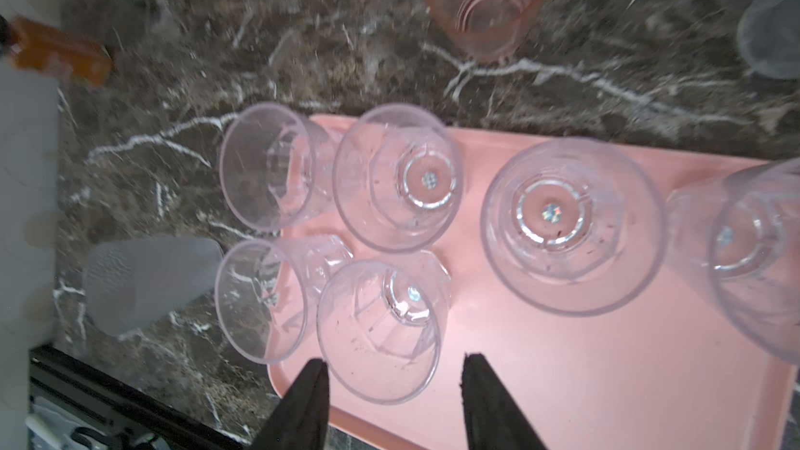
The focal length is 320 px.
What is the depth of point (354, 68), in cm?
30.3
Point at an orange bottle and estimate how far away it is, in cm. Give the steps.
Position in the image: (35, 45)
Edges: (33, 69), (48, 26)
Apparent size = √((48 − 33)² + (69 − 26)²) = 46 px
Real size ≈ 4.9 cm
Depth = focal length × real size ÷ apparent size = 320 × 4.9 ÷ 46 = 34.1 cm
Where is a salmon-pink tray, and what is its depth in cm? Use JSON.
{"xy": [649, 394], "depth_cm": 22.6}
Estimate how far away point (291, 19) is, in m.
0.33
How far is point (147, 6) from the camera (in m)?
0.40
